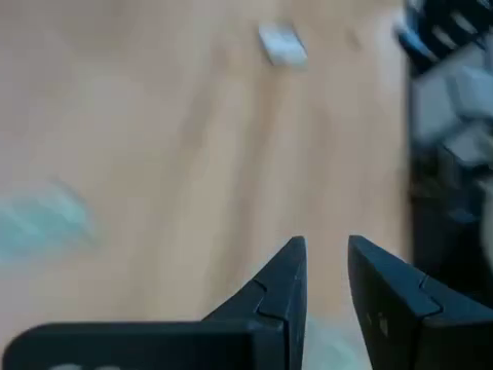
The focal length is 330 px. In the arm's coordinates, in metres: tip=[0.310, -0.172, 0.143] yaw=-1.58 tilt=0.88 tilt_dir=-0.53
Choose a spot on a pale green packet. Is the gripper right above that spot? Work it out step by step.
Pale green packet: pixel (35, 224)
Going straight down, the gripper lands at: (200, 285)
Offset right in the picture ≈ -0.099 m
Offset up in the picture ≈ 0.029 m
Picture right, in the arm's axes = (cos(yaw), sin(yaw)) = (cos(-1.58), sin(-1.58)) = (-0.009, -1.000)
Picture up, in the arm's axes = (-sin(yaw), cos(yaw)) = (1.000, -0.009)
Move = offset right × picture right + offset up × picture up = -0.099 × (-0.009, -1.000) + 0.029 × (1.000, -0.009) = (0.030, 0.099) m
Goal = tip + move = (0.310, -0.172) + (0.030, 0.099) = (0.340, -0.073) m
Length of the move = √(0.030² + 0.099²) = 0.103 m
Lined up (within 0.02 m)? 0.103 ≥ 0.02, so no
